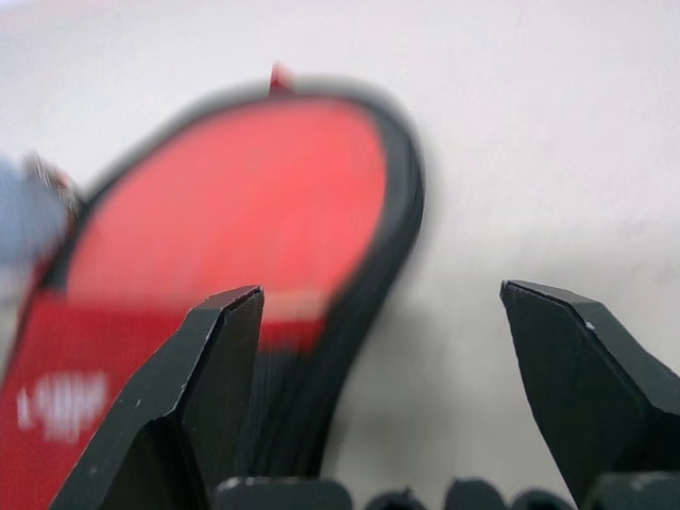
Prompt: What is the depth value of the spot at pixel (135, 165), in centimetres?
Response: 24.6 centimetres.

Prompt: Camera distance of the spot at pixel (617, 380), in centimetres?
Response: 6.3 centimetres.

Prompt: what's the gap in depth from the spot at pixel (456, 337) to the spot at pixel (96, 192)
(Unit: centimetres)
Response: 11.6 centimetres.

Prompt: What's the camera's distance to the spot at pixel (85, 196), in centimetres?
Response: 24.6 centimetres.

